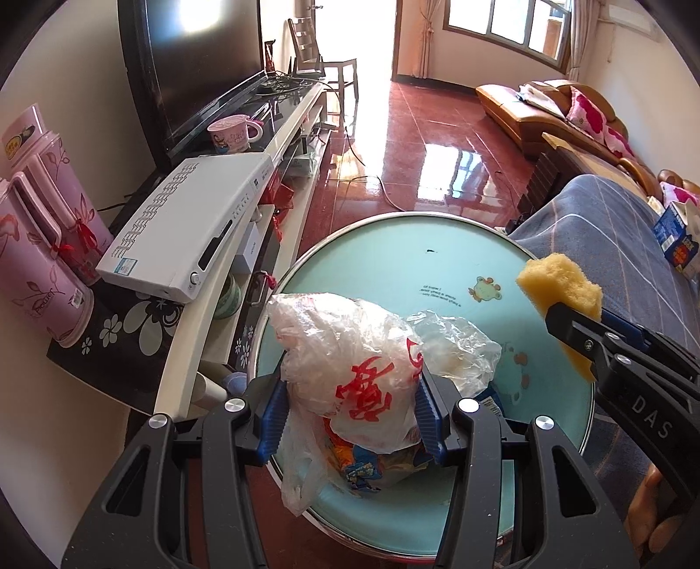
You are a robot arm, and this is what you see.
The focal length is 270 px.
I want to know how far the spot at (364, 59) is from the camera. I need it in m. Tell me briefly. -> In camera coordinates, the spot at (364, 59) has a depth of 2.364 m.
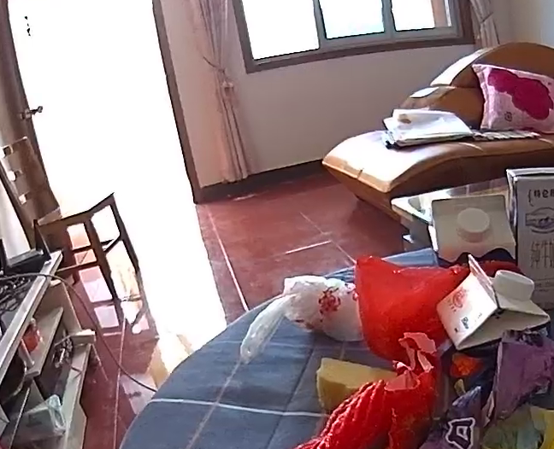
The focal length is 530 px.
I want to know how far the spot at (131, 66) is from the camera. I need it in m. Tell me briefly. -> In camera coordinates, the spot at (131, 66) has a depth of 3.495 m.
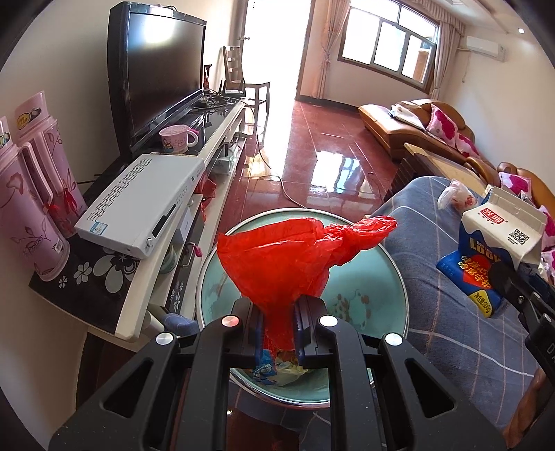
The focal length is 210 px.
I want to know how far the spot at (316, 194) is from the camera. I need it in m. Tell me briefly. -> In camera coordinates, the spot at (316, 194) has a depth of 1.343 m.
